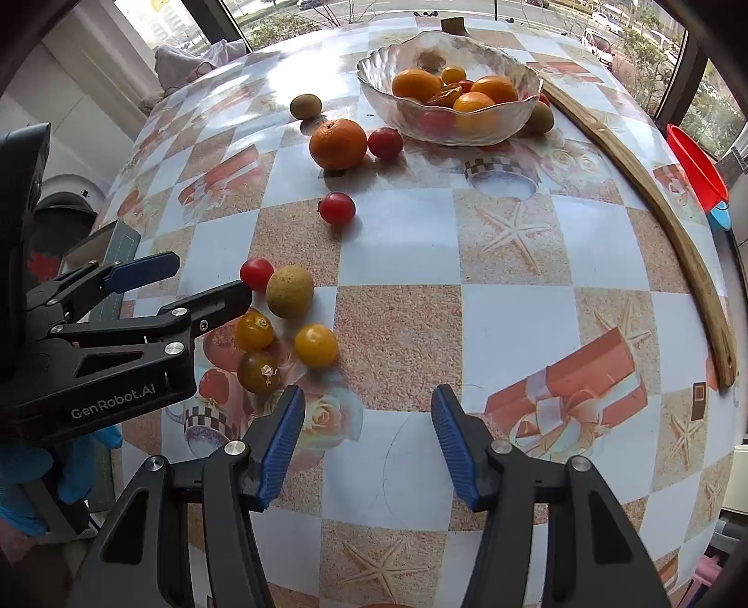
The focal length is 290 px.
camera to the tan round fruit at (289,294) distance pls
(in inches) That's 5 inches.
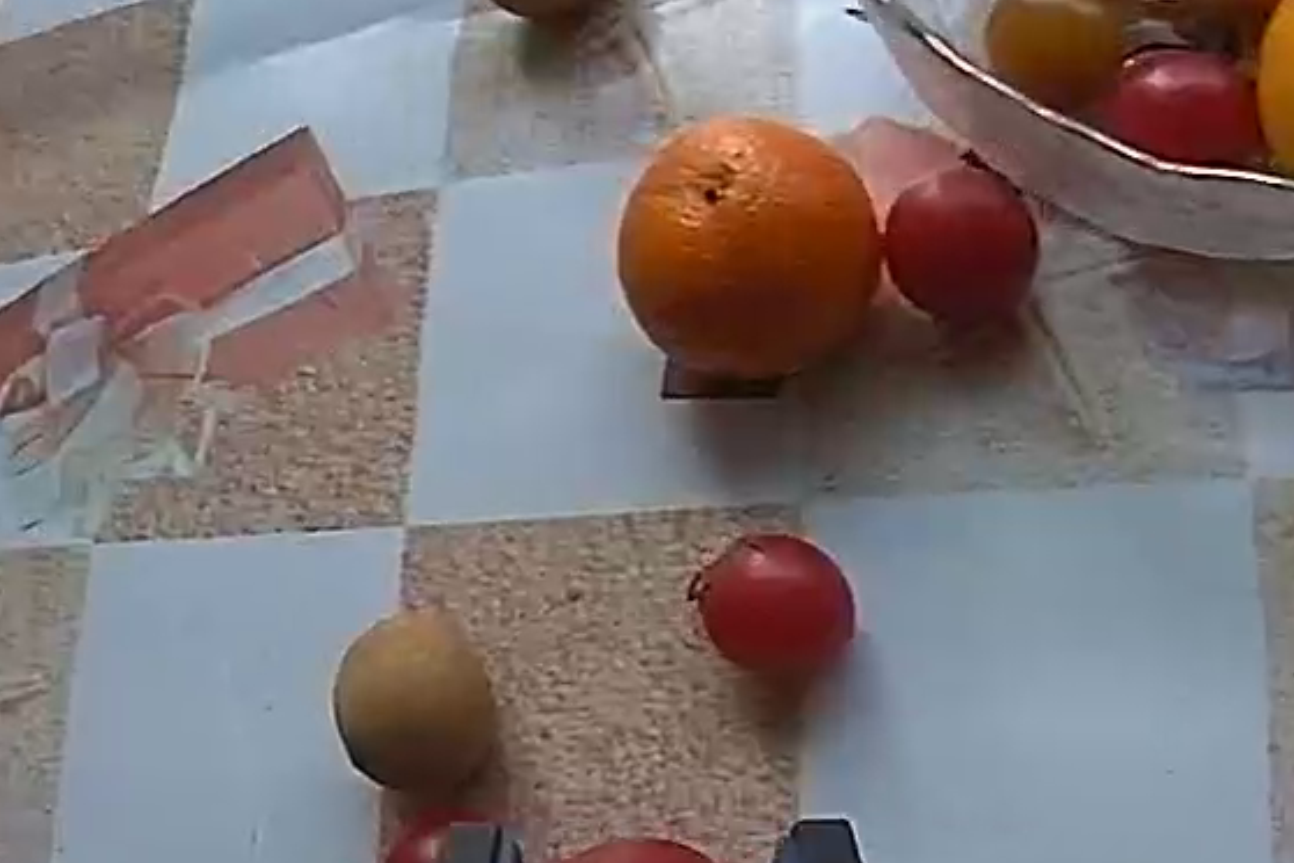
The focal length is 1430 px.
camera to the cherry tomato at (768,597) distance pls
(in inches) That's 8 inches.
